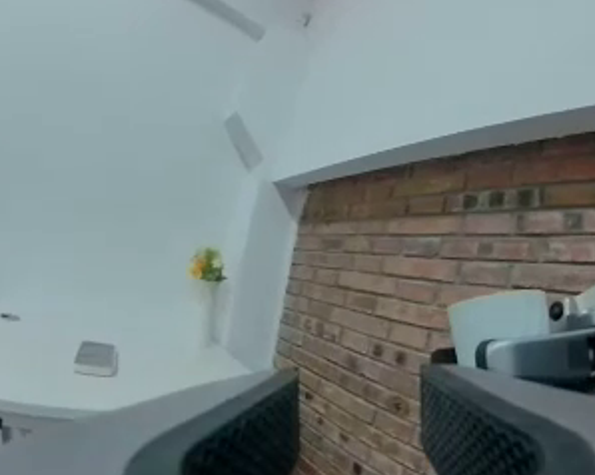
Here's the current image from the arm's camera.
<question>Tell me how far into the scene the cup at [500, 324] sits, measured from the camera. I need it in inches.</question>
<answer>6.7 inches</answer>
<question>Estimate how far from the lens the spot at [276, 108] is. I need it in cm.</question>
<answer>117.8 centimetres</answer>
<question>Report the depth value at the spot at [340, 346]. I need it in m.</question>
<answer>0.878 metres</answer>
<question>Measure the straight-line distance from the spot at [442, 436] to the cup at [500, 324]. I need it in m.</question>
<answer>0.116 metres</answer>
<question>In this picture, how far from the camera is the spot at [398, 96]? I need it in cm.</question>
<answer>71.4 centimetres</answer>
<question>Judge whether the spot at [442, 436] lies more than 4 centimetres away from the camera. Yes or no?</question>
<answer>yes</answer>
